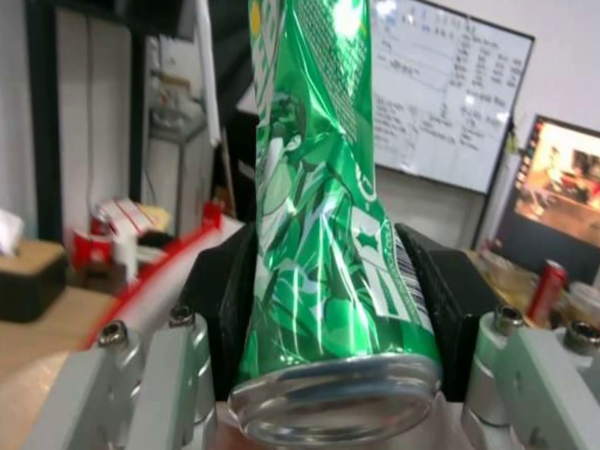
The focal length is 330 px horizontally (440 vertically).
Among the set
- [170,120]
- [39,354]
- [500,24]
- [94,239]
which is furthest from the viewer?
[500,24]

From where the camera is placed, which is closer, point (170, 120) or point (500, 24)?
point (170, 120)

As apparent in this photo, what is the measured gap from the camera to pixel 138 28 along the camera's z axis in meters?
0.91

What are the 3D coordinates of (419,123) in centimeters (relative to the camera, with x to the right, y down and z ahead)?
(84.0, -53.8, 232.0)

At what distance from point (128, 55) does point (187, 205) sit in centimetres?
87.3

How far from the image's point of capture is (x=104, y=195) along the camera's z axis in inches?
44.42

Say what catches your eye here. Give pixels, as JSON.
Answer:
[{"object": "can", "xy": [325, 212]}]

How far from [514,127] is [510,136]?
50 millimetres

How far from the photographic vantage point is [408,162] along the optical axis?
239.3 centimetres

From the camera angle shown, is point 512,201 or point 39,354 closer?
point 39,354

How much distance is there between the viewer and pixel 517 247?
3.534ft

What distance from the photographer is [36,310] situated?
0.59 m

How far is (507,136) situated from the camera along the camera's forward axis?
235.9 cm

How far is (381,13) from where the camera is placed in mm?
2139

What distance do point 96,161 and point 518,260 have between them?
4.578 ft

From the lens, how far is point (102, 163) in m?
1.09

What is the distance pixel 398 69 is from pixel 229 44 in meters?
1.49

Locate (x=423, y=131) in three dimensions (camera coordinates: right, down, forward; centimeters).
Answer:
(87.5, -49.8, 233.5)
